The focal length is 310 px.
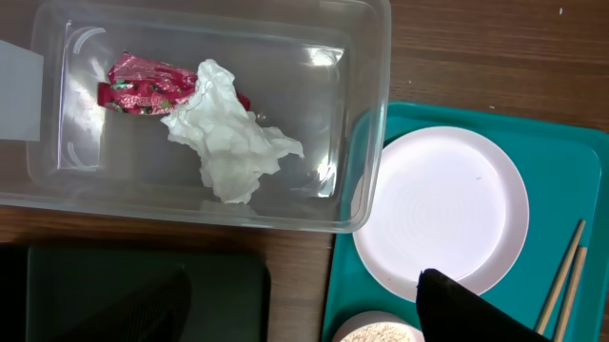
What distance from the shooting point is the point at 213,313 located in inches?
12.96

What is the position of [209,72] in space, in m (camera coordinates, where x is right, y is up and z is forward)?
(-0.082, 0.085, 0.264)

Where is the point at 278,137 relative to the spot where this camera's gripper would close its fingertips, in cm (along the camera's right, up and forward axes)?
(-2.5, 6.7, 20.4)

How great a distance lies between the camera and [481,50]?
332 mm

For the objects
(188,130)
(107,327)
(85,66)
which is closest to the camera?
(107,327)

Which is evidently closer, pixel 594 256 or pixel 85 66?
pixel 85 66

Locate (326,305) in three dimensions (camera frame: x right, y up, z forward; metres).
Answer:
(0.023, -0.144, 0.332)

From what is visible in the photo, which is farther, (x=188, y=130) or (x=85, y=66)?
(x=85, y=66)

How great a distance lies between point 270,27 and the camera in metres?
0.313

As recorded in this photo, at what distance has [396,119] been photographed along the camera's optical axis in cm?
32.8

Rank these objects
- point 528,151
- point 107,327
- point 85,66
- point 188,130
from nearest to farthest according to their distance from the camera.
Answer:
point 107,327
point 188,130
point 85,66
point 528,151

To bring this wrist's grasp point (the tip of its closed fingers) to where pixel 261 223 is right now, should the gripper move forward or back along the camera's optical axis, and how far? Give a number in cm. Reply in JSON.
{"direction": "forward", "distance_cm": 13.7}

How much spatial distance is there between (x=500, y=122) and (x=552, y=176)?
0.295 ft

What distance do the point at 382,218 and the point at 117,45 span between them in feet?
1.075

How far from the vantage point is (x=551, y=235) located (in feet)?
1.127

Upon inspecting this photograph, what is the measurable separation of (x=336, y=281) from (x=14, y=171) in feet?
1.121

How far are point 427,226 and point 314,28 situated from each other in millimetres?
240

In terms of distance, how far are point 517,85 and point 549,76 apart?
0.125 feet

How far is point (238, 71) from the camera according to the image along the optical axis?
32.0 centimetres

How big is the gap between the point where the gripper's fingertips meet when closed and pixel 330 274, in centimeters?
24.8

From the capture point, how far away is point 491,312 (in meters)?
0.066

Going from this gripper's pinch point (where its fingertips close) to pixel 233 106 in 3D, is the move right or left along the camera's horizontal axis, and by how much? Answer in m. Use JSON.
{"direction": "left", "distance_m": 0.063}

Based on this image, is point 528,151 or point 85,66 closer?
point 85,66

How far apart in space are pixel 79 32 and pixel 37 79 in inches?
2.52

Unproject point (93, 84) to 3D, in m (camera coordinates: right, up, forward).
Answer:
(-0.217, 0.090, 0.314)

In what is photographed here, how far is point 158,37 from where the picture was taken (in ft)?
1.030

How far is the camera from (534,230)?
1.124 feet
